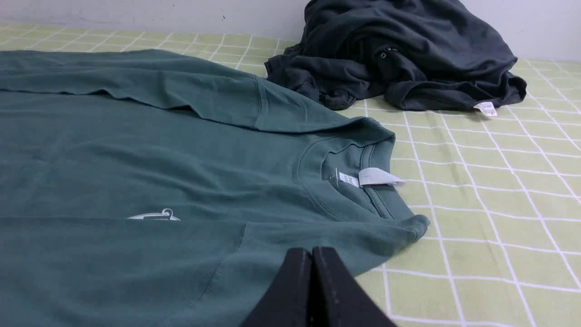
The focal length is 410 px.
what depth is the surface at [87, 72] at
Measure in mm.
459 mm
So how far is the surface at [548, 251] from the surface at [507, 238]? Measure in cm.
3 cm
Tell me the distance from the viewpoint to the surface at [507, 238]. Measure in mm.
321 mm
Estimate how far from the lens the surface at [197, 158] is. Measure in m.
0.36 m
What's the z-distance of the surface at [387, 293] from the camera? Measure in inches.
11 in
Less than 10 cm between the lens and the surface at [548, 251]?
No
